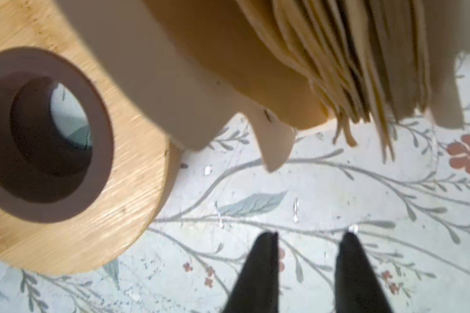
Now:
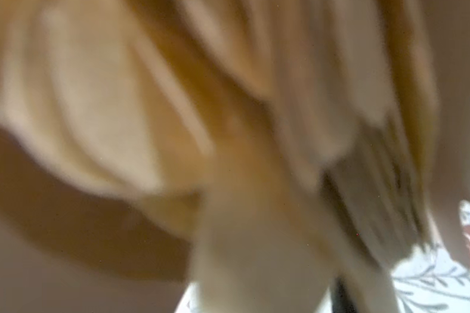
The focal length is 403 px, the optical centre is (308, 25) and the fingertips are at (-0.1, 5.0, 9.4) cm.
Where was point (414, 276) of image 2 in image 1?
[417, 181]
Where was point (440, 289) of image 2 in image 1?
[440, 194]
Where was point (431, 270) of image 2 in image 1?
[432, 176]
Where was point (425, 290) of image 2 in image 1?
[426, 194]
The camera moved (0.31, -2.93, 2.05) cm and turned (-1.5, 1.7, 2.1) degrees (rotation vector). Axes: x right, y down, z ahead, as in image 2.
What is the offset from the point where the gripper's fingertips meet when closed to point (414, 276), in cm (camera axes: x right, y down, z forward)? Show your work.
Match in image 1: (417, 181)
Lens distortion: small
Corrected for the turn = (417, 181) rotated by (1.5, -1.7, -2.1) degrees = (409, 164)
Parallax in y = 164 - 276 = -112 px
Pixels from centre = 164 - 25 = 139 px
Depth = (focal length · move down - pixels from centre · move ahead) / parallax = (403 · (-2.93) - 139 · 2.05) / (-112) = (-1180.79 - 284.95) / (-112) = -1465.74 / (-112) = 13.1 cm
Right of the camera ≈ 3.4 cm
Down from the camera ≈ 7.7 cm
From the fingertips = (right, down, depth) - fingertips = (3.4, 7.7, 13.1) - (-0.1, 5.0, 9.4) = (3.5, 2.7, 3.7) cm
Would closing now pinch that exact spot? no
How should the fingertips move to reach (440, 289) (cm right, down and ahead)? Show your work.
Match in image 1: (440, 194)
Lens distortion: small
Corrected for the turn = (440, 194) rotated by (1.5, -1.7, -2.1) degrees = (431, 176)
Parallax in y = 176 - 289 = -113 px
Pixels from centre = 176 - 25 = 151 px
Depth = (focal length · move down - pixels from centre · move ahead) / parallax = (403 · (-2.93) - 151 · 2.05) / (-113) = (-1180.79 - 309.55) / (-113) = -1490.34 / (-113) = 13.2 cm
Right of the camera ≈ 4.4 cm
Down from the camera ≈ 8.1 cm
From the fingertips = (right, down, depth) - fingertips = (4.4, 8.1, 13.2) - (-0.1, 5.0, 9.4) = (4.5, 3.1, 3.8) cm
Would closing now pinch that exact spot? no
